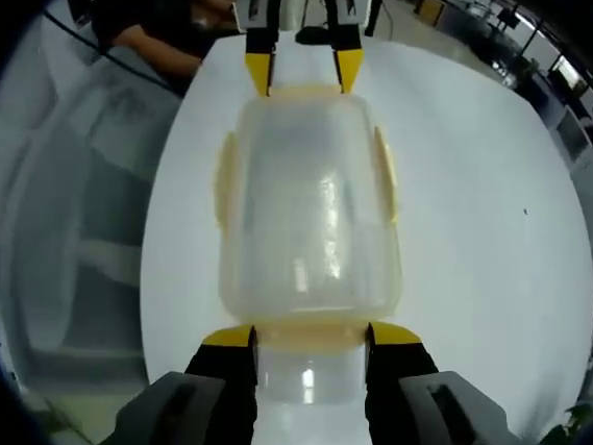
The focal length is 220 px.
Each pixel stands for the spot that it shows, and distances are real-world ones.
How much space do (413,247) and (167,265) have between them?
265 millimetres

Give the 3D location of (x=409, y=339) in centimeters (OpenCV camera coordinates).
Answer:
(4.9, 5.3, 7.9)

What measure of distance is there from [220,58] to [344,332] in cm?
49.2

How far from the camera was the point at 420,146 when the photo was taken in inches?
10.28

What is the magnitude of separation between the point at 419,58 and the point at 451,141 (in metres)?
0.301

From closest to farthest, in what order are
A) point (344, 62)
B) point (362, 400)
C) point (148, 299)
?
point (344, 62), point (362, 400), point (148, 299)

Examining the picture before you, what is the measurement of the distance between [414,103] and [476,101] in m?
0.240

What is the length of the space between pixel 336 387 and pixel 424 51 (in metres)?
0.748

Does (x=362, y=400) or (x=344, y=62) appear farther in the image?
(x=362, y=400)

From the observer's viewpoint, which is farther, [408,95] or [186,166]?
[408,95]

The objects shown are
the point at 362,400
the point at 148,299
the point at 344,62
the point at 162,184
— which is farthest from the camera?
the point at 162,184

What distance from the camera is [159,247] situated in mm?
211

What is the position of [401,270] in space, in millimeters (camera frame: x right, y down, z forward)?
(107, 50, 204)

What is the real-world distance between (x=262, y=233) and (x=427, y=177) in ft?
0.713

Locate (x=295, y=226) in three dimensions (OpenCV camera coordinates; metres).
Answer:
(-0.001, 0.003, 0.177)

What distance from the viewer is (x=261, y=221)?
0.589 feet

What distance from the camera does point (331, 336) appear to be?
105 millimetres

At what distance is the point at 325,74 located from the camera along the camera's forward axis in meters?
0.312

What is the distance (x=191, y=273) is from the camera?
0.203 metres

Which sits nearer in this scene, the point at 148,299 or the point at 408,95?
the point at 148,299

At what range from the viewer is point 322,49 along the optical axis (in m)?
0.349

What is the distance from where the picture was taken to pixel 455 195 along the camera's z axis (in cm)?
23.6

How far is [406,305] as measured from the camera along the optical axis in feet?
0.631
